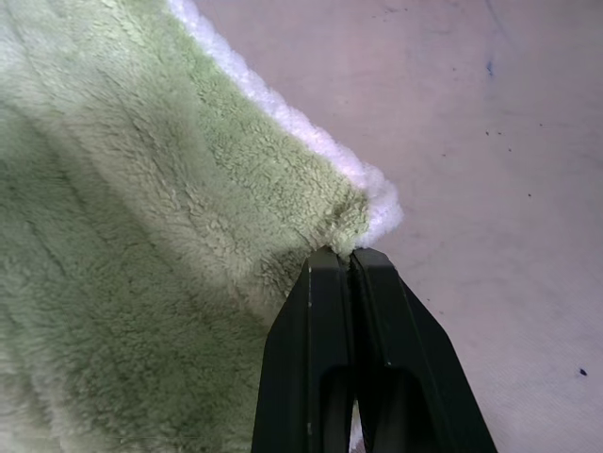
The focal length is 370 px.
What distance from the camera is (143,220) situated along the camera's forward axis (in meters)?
0.096

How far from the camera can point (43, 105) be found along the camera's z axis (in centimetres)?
10.7

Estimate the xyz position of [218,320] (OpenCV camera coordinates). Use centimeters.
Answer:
(-2.0, 2.2, 8.9)

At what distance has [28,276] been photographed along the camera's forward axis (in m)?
0.084

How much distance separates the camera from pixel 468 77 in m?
0.176

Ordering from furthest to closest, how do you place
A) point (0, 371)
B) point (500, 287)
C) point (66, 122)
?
point (500, 287)
point (66, 122)
point (0, 371)

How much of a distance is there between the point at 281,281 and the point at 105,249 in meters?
0.044

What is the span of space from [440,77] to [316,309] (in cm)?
15.0

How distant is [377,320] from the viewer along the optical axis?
66 millimetres

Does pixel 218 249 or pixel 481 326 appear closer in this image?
pixel 218 249

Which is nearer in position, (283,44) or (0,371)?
(0,371)

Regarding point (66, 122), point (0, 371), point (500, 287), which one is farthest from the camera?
point (500, 287)

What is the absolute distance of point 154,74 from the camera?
11.5cm

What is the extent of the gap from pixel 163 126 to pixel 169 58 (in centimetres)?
2.8

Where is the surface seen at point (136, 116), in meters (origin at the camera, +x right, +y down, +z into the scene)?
(-0.048, -0.032, 0.107)

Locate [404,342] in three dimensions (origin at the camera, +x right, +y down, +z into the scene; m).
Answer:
(0.018, 0.019, 0.063)

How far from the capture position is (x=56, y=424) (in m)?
0.072

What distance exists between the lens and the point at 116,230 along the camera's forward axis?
0.094m

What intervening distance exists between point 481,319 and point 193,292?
0.109 meters

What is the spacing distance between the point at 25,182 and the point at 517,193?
180mm

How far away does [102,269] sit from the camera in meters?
0.088

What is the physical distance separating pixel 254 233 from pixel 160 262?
0.025 metres

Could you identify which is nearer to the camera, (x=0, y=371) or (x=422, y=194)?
(x=0, y=371)
